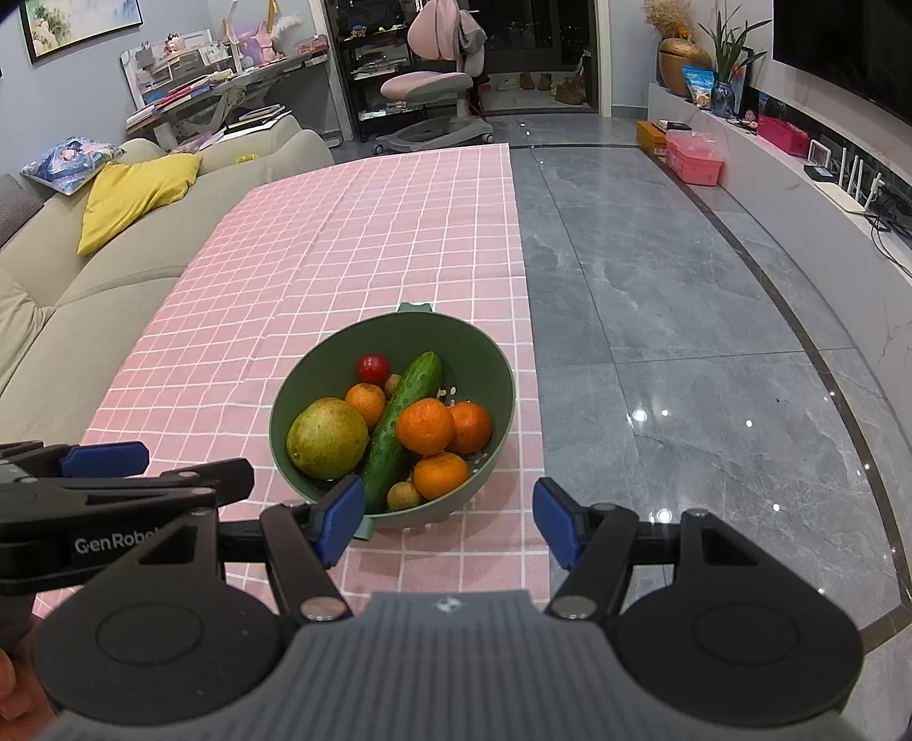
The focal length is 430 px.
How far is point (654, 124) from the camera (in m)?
1.77
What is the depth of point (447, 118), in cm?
209.5
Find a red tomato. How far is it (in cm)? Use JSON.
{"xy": [375, 366], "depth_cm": 38.7}
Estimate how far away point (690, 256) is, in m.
1.18
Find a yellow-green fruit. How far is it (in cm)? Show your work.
Position in the image: (328, 438)
Opposite edges: (306, 473), (350, 405)
Size in the image = sqrt((350 - 306)^2 + (473 - 405)^2) = 81 px
Actual size ≈ 6.3 cm
Depth = focal length * actual size / size in the image = 430 * 6.3 / 81 = 33.4 cm
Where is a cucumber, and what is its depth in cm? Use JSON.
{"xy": [387, 459], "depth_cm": 34.1}
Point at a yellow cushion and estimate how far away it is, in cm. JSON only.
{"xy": [125, 194], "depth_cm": 100.3}
